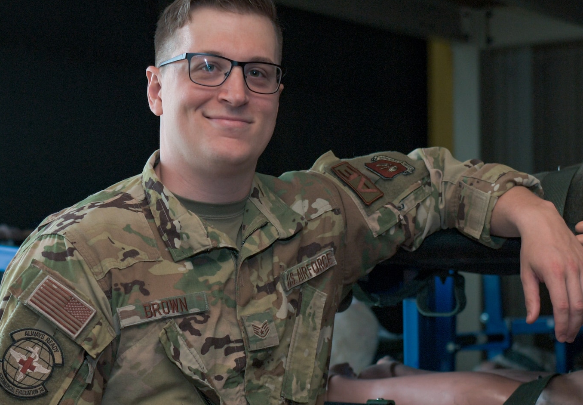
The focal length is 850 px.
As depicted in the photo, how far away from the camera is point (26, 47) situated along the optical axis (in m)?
3.91

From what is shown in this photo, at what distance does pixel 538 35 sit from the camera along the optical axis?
6211 millimetres

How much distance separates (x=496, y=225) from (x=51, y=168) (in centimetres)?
290

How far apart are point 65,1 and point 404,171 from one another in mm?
2825

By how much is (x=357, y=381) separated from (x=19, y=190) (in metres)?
2.54

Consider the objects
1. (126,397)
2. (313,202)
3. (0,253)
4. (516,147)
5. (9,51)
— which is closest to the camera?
(126,397)

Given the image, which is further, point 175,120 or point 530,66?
point 530,66

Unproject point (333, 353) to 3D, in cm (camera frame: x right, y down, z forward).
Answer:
(16, 58, 326)

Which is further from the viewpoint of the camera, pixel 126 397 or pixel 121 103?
pixel 121 103

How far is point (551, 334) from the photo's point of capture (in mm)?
4601

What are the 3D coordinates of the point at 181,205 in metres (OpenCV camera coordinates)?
(-0.19, 0.01, 1.47)

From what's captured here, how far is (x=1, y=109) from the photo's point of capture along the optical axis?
383 cm

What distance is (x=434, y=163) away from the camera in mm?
1755

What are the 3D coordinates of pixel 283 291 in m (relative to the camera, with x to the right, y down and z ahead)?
(-0.01, 0.16, 1.52)

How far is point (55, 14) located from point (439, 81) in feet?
10.6

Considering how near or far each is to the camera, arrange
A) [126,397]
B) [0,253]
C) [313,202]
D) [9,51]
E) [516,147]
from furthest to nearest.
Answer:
[516,147], [9,51], [0,253], [313,202], [126,397]

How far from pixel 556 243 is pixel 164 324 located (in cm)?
66

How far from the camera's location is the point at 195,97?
142 centimetres

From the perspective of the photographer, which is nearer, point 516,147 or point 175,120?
point 175,120

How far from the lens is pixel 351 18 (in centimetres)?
531

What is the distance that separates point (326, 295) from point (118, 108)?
9.64ft

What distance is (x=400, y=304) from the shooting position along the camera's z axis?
110 inches

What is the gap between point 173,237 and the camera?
4.70ft
